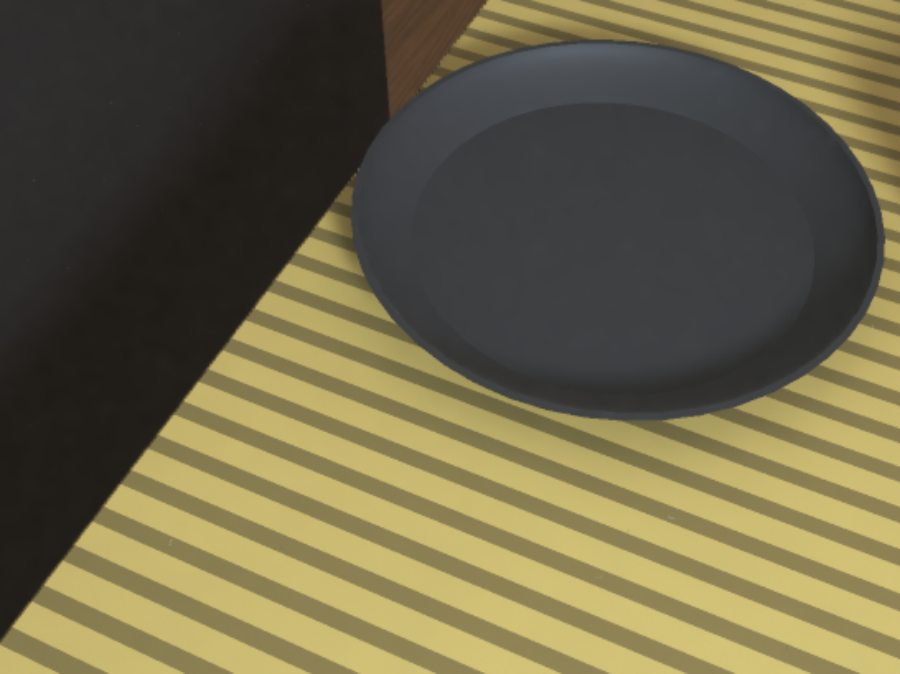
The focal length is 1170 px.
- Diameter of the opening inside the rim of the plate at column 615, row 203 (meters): 0.214
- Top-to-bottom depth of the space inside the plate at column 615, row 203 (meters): 0.018
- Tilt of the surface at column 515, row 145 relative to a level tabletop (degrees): 0
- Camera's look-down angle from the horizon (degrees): 51
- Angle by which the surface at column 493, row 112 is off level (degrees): 31
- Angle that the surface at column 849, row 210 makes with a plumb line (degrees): 49
